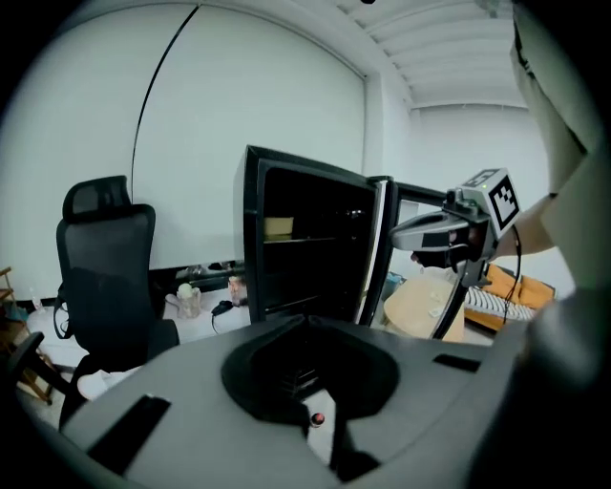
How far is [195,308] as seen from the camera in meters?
0.626

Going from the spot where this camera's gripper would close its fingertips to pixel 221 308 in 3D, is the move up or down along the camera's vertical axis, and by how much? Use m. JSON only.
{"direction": "down", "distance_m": 0.305}

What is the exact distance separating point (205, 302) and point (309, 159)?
3.164 feet

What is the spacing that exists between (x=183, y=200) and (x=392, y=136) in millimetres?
2000

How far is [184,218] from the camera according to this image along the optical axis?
2.087 feet

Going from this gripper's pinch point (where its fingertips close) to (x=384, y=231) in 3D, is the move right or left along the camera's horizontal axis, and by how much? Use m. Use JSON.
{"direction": "right", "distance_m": 0.220}

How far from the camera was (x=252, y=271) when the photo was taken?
267mm

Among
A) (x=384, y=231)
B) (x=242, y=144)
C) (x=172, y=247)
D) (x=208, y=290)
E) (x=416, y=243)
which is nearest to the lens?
(x=416, y=243)

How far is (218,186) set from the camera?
2.311ft

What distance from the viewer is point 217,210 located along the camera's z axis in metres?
0.734

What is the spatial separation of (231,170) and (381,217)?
0.804m

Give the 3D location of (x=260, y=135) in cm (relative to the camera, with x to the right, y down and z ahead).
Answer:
(-28.4, -68.0, 75.2)

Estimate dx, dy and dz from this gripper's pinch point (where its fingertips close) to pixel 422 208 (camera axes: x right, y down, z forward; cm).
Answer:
(35.7, -16.5, 26.3)

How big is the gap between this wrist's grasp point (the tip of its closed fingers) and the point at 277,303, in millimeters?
365

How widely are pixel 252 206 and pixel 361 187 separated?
0.946ft

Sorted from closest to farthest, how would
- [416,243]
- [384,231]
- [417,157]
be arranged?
[416,243] < [384,231] < [417,157]

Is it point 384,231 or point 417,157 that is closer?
point 384,231

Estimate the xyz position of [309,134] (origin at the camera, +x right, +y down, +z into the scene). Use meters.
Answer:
(0.030, -0.835, 0.939)

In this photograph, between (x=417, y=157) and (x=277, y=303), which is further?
(x=417, y=157)

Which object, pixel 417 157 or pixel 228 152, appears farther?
pixel 417 157

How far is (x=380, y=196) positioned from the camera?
0.407 metres

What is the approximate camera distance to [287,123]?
82.4 cm

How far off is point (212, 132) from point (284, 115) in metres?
0.500

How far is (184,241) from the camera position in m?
0.659

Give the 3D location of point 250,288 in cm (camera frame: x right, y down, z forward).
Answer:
(-11.2, 9.1, 27.4)

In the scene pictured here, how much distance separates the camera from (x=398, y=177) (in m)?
1.474

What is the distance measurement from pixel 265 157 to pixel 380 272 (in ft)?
1.415
